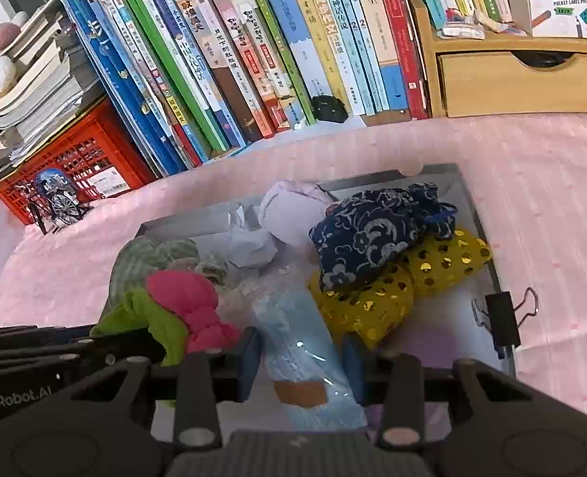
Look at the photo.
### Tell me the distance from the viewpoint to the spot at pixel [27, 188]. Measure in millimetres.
roughly 463 millimetres

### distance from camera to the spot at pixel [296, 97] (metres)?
roughly 0.398 metres

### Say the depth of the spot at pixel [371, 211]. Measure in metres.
roughly 0.189 metres

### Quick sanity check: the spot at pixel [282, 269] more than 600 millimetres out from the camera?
nope

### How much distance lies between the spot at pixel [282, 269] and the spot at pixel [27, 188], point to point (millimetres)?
roughly 501 millimetres

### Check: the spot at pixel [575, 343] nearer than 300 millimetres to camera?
yep

